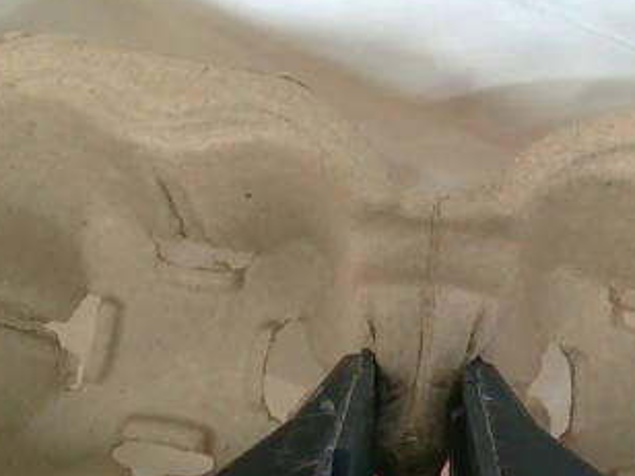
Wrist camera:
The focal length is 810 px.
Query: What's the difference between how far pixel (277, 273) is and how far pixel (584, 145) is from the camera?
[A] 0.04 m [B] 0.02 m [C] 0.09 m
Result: A
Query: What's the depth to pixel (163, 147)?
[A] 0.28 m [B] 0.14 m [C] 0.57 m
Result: B
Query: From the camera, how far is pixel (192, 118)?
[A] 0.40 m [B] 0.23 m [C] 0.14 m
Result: C
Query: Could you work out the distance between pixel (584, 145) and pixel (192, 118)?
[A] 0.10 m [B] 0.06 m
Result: B
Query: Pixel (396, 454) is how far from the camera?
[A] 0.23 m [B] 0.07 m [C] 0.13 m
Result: C
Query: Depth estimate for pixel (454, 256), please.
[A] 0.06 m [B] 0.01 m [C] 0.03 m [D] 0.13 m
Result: D
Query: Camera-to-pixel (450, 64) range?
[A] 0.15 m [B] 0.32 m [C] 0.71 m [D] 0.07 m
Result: A
